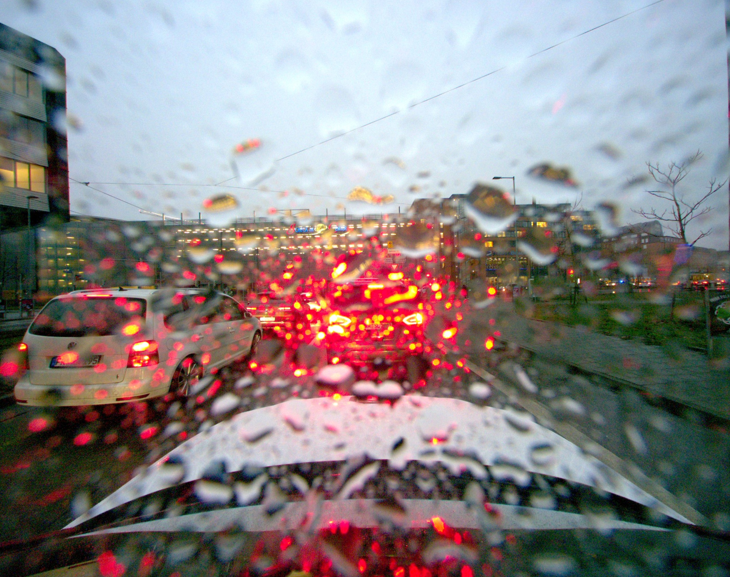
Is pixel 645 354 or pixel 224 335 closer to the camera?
pixel 224 335

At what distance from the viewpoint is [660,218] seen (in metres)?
8.69

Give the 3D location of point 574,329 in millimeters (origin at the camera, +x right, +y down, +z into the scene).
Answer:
(6316, 1217, 8379)

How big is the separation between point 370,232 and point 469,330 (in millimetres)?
18863

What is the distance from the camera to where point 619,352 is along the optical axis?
5.68 metres

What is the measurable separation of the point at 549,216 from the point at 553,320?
7.99 metres

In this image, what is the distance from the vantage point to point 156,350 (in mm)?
3599

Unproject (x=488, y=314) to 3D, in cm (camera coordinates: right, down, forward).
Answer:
(600, 125, 1355)

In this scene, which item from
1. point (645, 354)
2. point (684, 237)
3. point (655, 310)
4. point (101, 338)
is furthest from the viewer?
point (655, 310)

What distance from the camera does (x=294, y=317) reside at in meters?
10.2

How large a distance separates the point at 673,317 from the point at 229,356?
12.6 metres

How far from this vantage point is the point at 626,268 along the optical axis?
3213 centimetres

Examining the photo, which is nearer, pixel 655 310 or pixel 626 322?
pixel 626 322

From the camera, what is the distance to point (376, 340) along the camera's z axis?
4733 millimetres

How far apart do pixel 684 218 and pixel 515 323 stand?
559 centimetres

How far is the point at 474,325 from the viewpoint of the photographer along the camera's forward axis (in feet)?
34.6

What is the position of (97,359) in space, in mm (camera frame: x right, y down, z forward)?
(-3168, 835, 3360)

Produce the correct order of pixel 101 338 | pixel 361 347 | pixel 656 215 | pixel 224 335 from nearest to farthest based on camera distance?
pixel 101 338, pixel 361 347, pixel 224 335, pixel 656 215

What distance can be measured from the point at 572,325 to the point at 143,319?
10948mm

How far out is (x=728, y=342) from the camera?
16.3 feet

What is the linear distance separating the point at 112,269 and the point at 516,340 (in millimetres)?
8602

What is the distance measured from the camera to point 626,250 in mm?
32325

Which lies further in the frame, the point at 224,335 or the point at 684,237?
the point at 684,237
